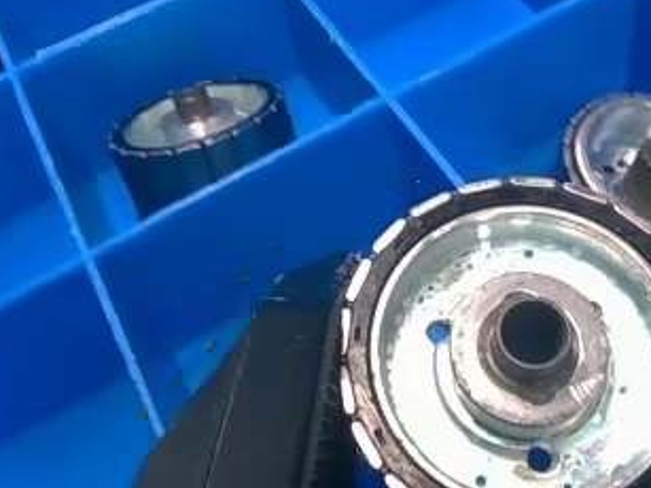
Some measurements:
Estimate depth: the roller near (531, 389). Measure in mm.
Approximately 76mm.

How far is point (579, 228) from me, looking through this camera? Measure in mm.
Approximately 85mm.

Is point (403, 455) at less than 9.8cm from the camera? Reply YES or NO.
YES.

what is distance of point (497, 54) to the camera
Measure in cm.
Approximately 14.7cm.

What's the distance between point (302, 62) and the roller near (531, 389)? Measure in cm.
Approximately 12.2cm.

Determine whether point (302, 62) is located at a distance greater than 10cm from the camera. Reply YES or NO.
YES.

